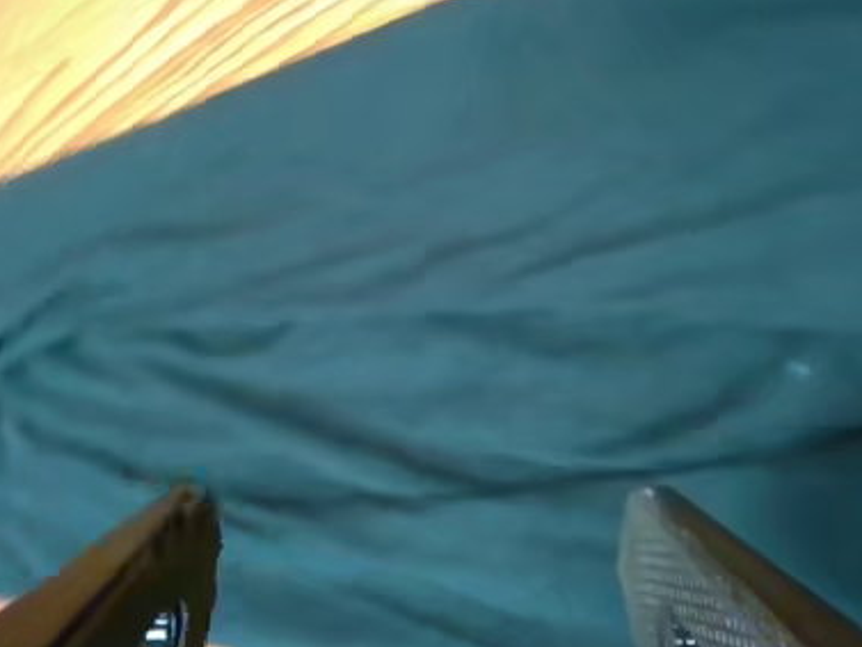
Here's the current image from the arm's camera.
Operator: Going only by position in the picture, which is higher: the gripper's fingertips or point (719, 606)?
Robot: the gripper's fingertips
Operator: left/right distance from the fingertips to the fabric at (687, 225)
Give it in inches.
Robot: right 2.7 inches
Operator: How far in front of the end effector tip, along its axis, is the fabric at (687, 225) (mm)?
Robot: 105 millimetres
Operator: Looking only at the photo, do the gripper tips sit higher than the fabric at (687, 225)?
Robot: no
